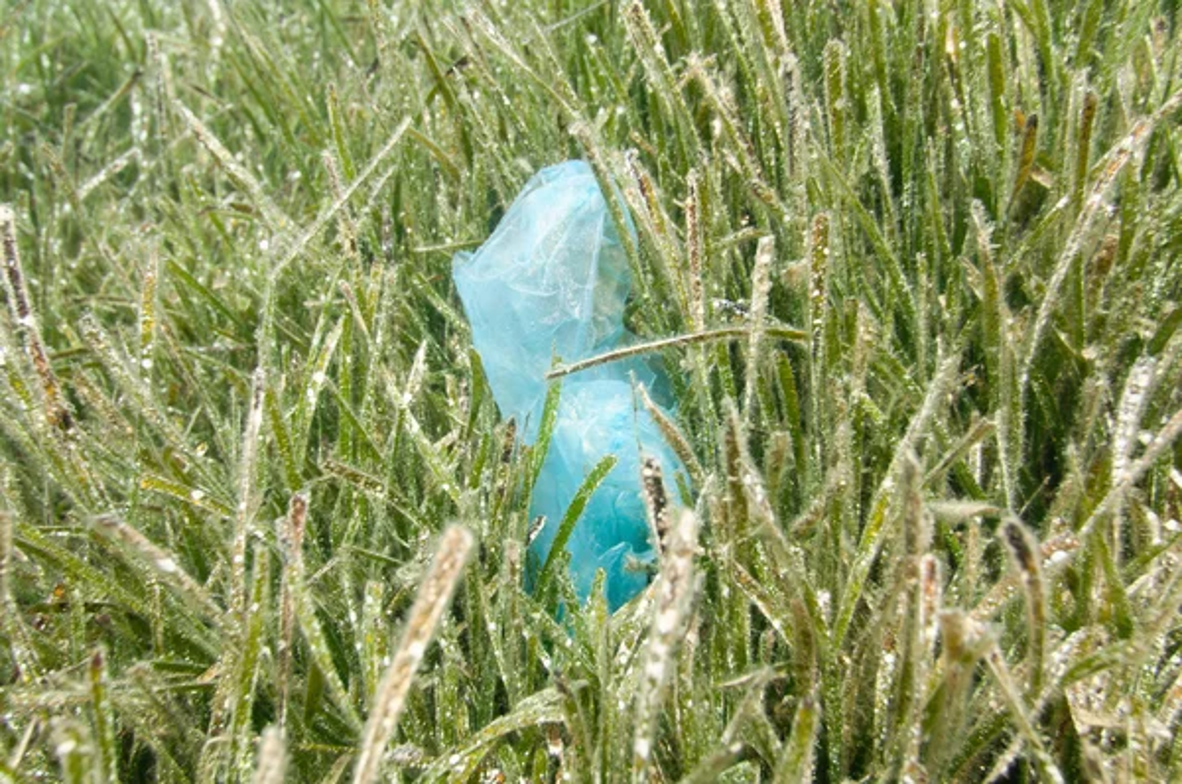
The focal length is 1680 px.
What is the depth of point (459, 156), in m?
0.77
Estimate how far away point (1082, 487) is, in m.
0.59
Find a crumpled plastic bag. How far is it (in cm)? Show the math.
Location: (597, 406)
Edge pixels: (530, 182), (617, 603)
Apparent size = sqrt((617 - 530)^2 + (603 - 182)^2) = 430 px
Real size: about 18.0 cm
Depth = focal length * real size / apparent size = 1680 * 18.0 / 430 = 70.3 cm
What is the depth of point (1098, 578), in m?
0.57
